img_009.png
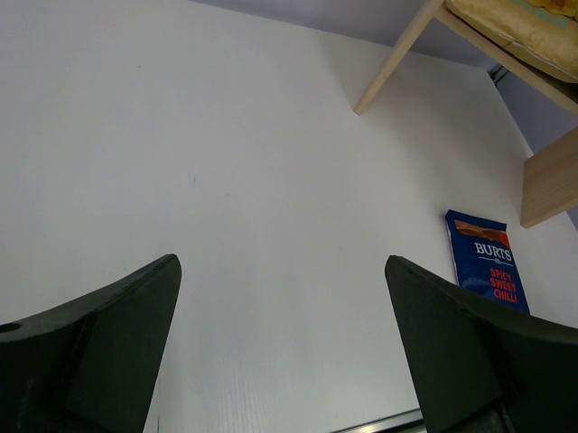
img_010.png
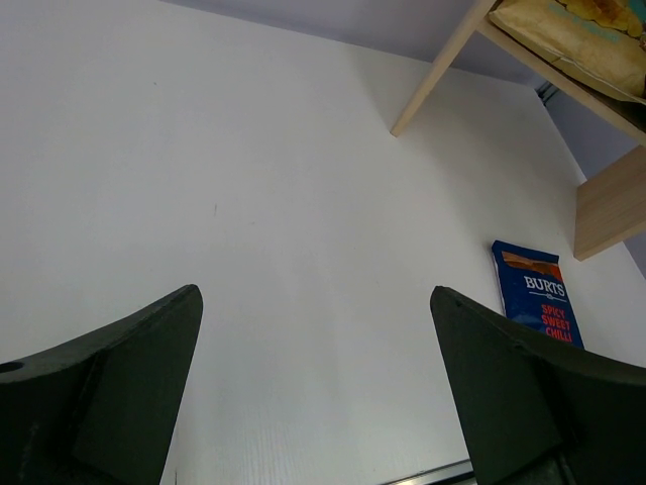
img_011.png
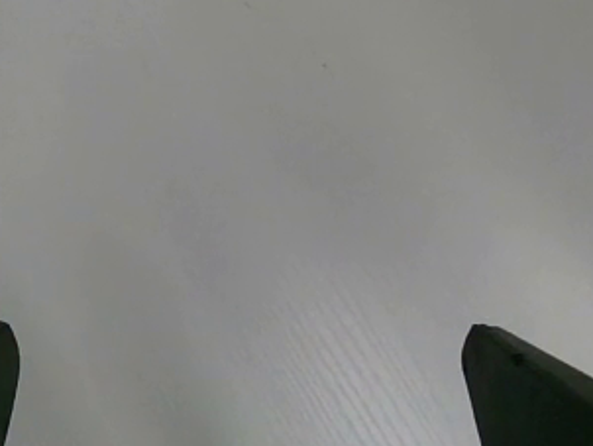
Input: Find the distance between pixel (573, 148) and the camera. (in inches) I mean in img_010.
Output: I'd say 34.8 inches.
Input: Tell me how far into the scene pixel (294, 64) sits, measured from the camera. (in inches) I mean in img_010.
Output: 25.6 inches, roughly.
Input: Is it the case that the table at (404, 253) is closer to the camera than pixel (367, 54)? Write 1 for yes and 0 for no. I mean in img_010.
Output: 1
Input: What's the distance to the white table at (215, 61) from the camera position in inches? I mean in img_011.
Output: Somewhere near 15.5 inches.
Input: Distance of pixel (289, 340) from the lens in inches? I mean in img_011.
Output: Around 14.4 inches.
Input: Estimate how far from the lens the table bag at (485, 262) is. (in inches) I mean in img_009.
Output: Its depth is about 21.3 inches.
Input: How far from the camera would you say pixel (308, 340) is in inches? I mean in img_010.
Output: About 16.9 inches.
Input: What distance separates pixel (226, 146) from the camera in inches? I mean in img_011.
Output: It's 15.1 inches away.
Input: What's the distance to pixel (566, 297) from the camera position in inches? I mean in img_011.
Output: That's 15.3 inches.
